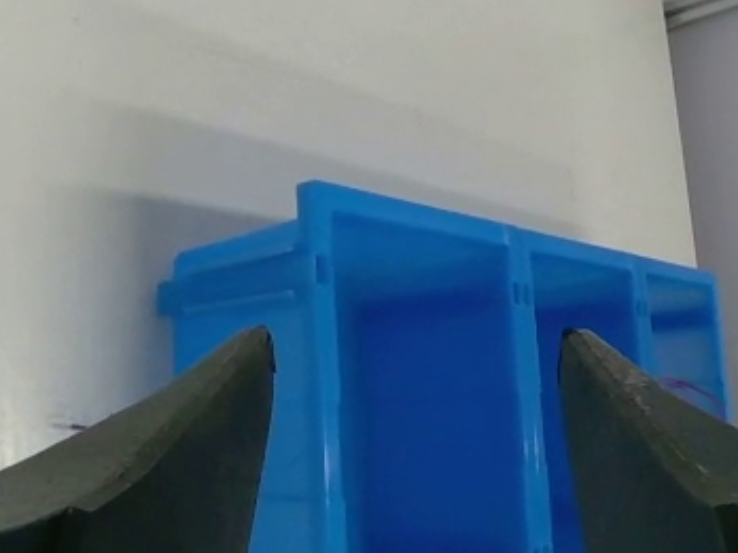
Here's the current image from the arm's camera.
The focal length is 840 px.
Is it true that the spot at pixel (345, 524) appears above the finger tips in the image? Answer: no
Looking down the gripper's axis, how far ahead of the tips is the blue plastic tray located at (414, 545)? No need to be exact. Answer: 3 in
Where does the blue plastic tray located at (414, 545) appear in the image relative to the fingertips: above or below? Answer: below
